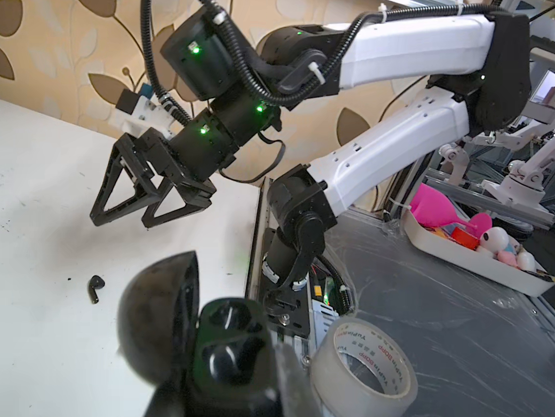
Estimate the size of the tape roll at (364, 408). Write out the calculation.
Real span ≈ 10.2 cm
Edges: (332, 412), (391, 340)
Span in pixels = √((391 - 332)² + (412 - 340)²) = 93 px
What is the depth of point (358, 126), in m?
0.710
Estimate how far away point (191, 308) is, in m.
0.088
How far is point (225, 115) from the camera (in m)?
0.332
